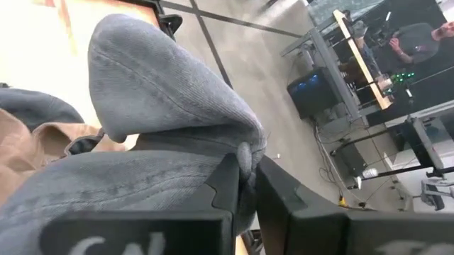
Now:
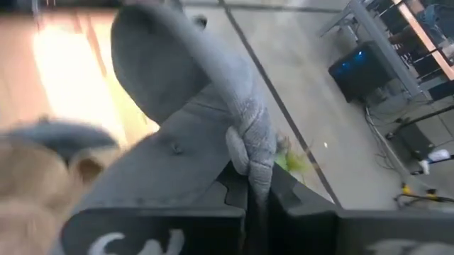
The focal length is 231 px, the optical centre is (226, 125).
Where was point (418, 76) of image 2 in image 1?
[360, 104]
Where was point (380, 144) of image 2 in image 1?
[325, 159]
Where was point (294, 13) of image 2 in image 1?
[261, 31]
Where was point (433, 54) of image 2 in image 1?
[371, 85]
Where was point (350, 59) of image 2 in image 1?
[305, 80]
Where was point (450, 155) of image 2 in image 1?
[377, 173]
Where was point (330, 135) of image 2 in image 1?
[284, 148]
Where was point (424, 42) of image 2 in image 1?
[365, 73]
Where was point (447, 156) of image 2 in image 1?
[376, 174]
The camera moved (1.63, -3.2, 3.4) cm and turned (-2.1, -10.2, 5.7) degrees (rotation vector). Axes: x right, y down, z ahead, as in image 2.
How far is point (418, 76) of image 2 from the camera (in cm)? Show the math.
In image 1: (360, 104)
Lens distortion: small
With the camera's turn undone = (360, 104) rotated by (2.1, 10.2, -5.7) degrees = (419, 75)
Disparity in x = 419 − 418 = 1 px, too small to triangulate
Estimated depth ≈ 239.9 cm
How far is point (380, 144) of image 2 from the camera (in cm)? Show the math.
In image 1: (325, 159)
Lens distortion: small
With the camera's turn undone = (325, 159) rotated by (2.1, 10.2, -5.7) degrees = (381, 140)
Disparity in y = 140 − 144 = -4 px, too small to triangulate
Estimated depth ≈ 267.8 cm
